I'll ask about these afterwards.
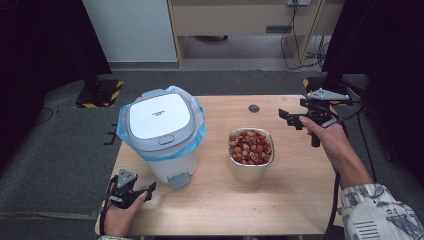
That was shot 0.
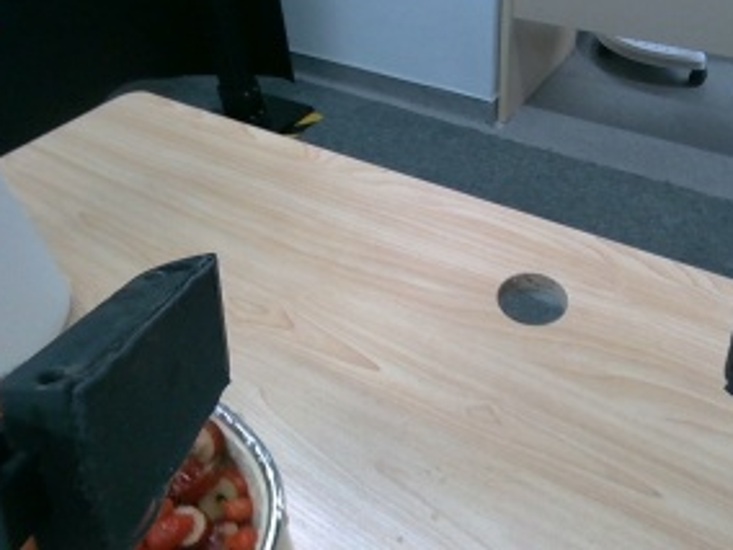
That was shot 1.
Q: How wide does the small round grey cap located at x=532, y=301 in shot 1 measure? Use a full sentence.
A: The breadth of the small round grey cap located at x=532, y=301 in shot 1 is about 1.9 inches.
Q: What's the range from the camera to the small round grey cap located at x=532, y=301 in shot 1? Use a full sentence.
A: The small round grey cap located at x=532, y=301 in shot 1 lies at roughly 15.7 inches from the camera.
